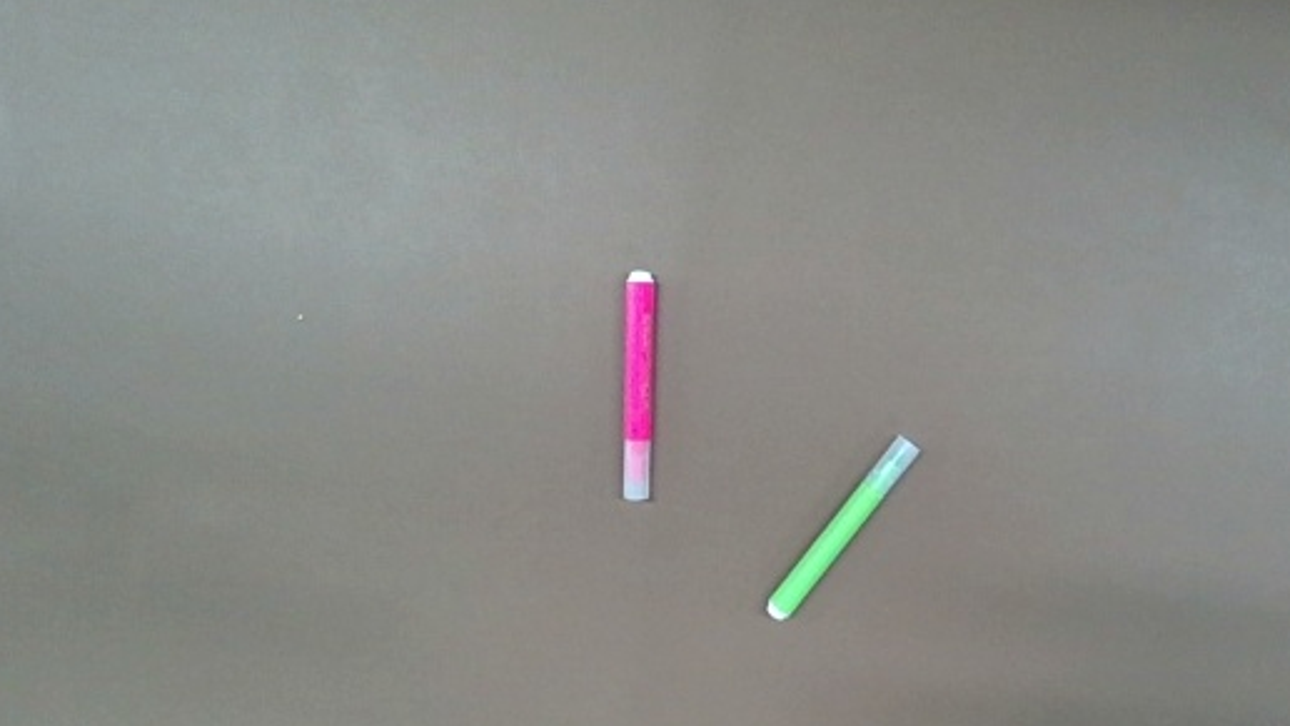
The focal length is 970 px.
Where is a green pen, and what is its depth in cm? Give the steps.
Position in the image: (887, 472)
Endpoints: (772, 617), (910, 443)
Apparent size = √((910 - 772)² + (617 - 443)²) = 222 px
Real size ≈ 13.3 cm
Distance = focal length · real size / apparent size = 970 · 13.3 / 222 = 58.1 cm
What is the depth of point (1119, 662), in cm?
59.0
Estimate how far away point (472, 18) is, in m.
0.538
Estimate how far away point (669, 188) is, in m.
0.550
